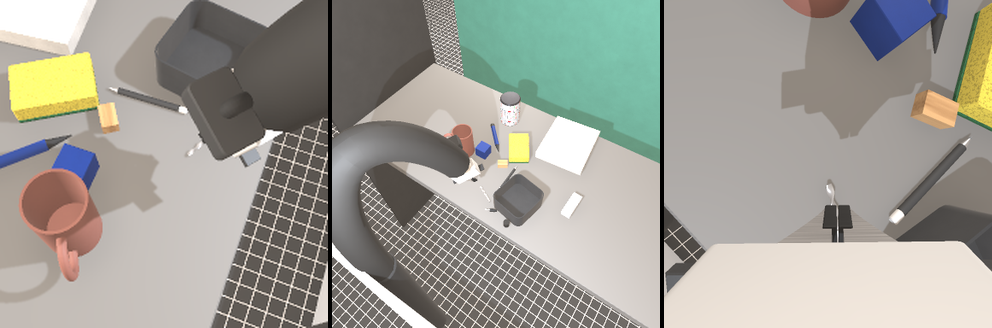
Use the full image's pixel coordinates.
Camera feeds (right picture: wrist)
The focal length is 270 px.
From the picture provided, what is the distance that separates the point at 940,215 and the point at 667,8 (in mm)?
256

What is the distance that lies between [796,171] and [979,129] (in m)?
0.182

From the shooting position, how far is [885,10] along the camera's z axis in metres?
0.181

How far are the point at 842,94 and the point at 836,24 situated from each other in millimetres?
57

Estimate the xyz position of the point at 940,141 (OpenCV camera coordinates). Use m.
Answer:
(0.104, -0.021, 0.243)

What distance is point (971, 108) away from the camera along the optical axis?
225 millimetres

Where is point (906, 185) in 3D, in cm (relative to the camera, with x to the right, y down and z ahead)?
(6.8, 1.8, 23.3)

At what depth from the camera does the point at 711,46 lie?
0.612 ft

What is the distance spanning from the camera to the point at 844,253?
7.0 cm

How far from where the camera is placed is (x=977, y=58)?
230mm

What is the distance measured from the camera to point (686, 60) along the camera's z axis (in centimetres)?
18.2

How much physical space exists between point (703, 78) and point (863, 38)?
127 mm

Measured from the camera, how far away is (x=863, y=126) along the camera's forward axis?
220mm

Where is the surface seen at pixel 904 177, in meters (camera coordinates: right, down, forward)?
(0.067, 0.012, 0.232)

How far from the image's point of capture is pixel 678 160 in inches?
7.17

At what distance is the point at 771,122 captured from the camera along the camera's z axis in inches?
7.84
